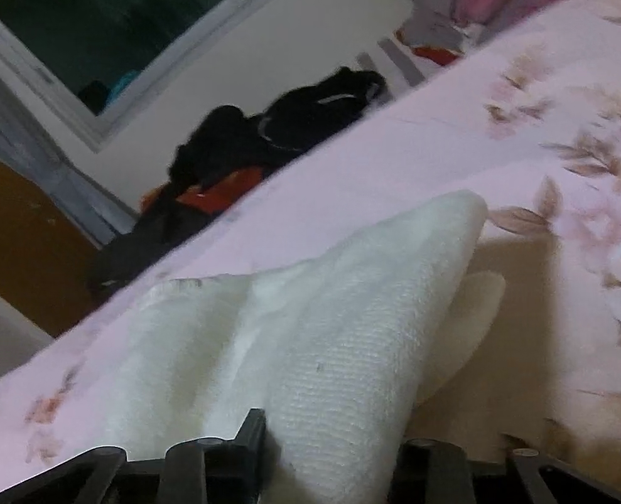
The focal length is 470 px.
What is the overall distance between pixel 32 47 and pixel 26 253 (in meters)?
1.100

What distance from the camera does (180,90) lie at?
1807 millimetres

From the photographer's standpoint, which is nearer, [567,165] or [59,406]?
[567,165]

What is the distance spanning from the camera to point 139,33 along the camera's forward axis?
67.47 inches

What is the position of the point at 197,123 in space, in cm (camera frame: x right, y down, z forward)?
(-46.9, -54.6, 188.2)

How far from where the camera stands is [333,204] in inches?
14.69

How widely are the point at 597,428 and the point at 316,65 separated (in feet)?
5.928

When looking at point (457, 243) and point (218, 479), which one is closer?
point (218, 479)

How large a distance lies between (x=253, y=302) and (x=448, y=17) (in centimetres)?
120.4

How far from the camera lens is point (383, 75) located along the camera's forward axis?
1.341m

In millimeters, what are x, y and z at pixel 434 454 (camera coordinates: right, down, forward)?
(26, 41, 88)

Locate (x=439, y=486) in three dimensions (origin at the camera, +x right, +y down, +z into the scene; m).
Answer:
(0.023, 0.041, 0.074)

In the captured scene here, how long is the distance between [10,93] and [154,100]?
2.280 feet

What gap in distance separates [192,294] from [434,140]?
0.227 m

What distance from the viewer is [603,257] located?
0.630 ft

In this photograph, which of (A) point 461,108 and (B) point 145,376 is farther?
(A) point 461,108

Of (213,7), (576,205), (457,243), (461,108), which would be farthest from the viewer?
(213,7)

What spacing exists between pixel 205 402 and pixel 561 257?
0.588 feet

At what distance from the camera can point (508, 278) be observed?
0.717 feet

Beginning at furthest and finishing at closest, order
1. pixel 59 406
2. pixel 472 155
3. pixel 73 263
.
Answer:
pixel 73 263 → pixel 59 406 → pixel 472 155

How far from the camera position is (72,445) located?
390 mm

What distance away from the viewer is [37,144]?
1777mm

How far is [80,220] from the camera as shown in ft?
6.324
